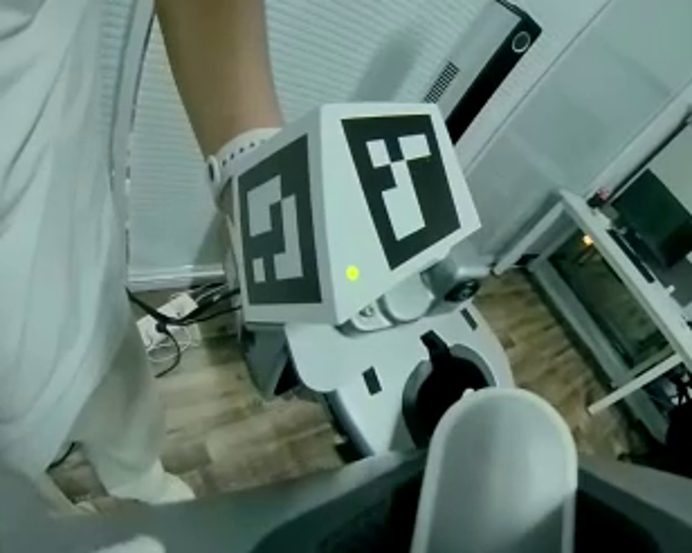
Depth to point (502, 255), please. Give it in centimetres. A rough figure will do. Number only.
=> 232
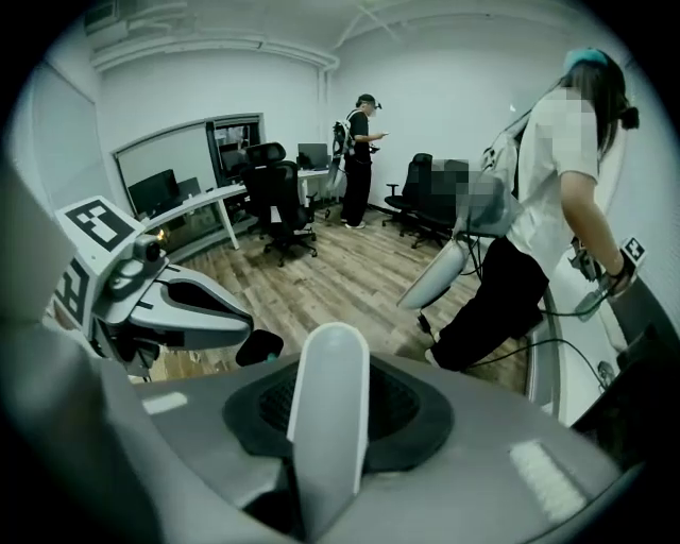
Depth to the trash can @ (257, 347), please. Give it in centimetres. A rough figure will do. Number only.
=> 77
